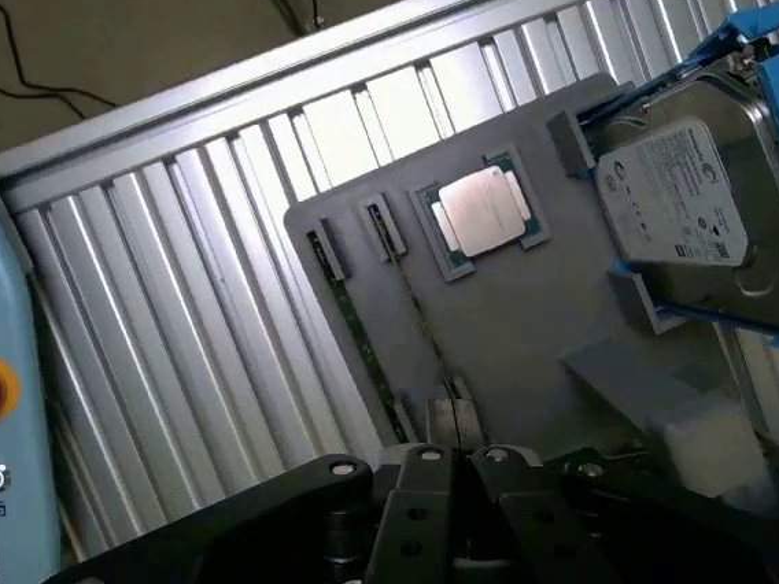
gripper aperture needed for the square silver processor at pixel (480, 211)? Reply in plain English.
Roughly 49 millimetres.
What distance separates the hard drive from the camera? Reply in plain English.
I'd say 207 millimetres.
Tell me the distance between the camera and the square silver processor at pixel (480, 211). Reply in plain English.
About 298 millimetres.
